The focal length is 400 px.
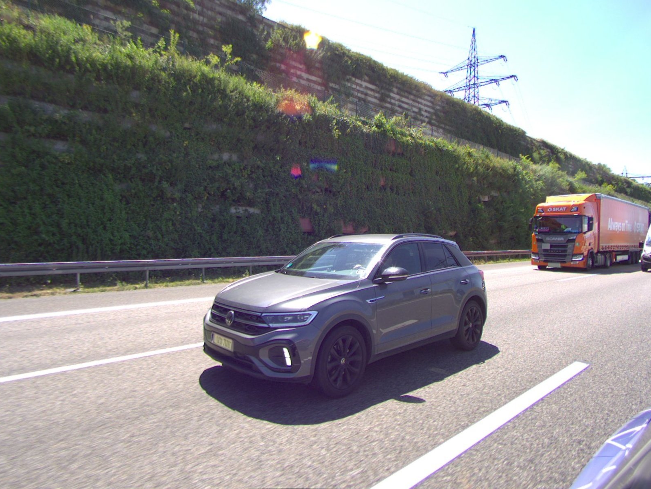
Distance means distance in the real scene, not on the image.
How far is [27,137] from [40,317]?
29.2ft

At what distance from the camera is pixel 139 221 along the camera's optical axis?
15.0 metres

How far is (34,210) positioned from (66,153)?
7.14 ft

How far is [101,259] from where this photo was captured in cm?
1320

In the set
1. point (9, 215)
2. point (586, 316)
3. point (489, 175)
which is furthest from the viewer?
point (489, 175)

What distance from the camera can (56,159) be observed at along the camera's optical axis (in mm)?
12921

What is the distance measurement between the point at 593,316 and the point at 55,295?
481 inches

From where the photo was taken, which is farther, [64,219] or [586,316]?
[64,219]

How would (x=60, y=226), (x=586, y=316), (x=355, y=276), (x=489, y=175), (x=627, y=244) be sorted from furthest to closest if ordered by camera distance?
(x=489, y=175) > (x=627, y=244) > (x=60, y=226) > (x=586, y=316) > (x=355, y=276)

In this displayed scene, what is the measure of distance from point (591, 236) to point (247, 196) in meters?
17.3

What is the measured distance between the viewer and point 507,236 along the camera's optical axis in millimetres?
37131

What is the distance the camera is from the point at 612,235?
23973mm

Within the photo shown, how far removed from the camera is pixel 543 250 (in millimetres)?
22454

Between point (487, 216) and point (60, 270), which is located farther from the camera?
point (487, 216)

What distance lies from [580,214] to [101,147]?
23.3 meters

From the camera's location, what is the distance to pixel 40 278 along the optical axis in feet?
39.1

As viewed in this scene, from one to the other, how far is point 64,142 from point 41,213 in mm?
2820

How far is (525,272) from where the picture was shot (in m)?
19.3

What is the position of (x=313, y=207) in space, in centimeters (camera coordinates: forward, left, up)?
(2157, 70, 191)

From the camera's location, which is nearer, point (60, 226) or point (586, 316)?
point (586, 316)

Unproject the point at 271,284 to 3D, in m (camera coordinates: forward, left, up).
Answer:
(4.81, 0.65, -0.45)

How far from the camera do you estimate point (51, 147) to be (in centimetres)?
1324

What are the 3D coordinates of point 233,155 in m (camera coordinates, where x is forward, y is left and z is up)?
(18.77, 4.35, 4.02)
